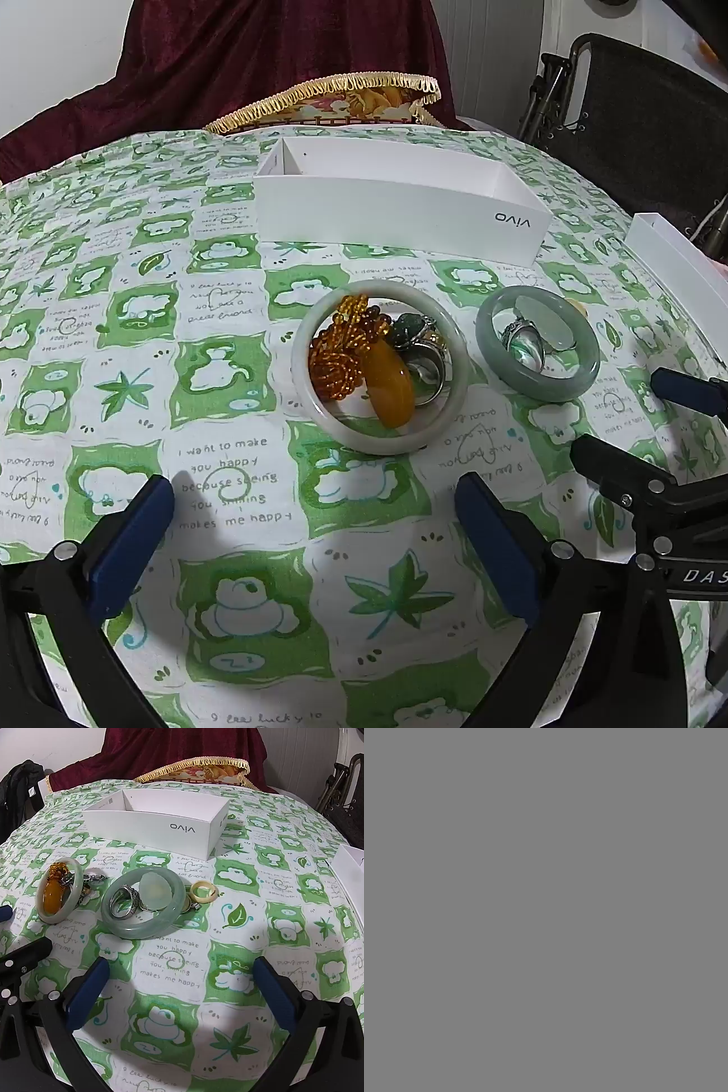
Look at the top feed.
wondering how long the amber pendant near (390, 387) is
In cm, please. Leave out the unit.
3.3
Planning a pinch grasp on the amber pendant near (390, 387): how wide is it? In cm, please. Leave out the unit.
1.6
Determine whether the amber pendant near (390, 387) or the open white box near (398, 207) is closer to the camera.
amber pendant
Can you measure the amber pendant near (390, 387) to the open white box near (398, 207)? In cm, please. Leave out the unit.
11.8
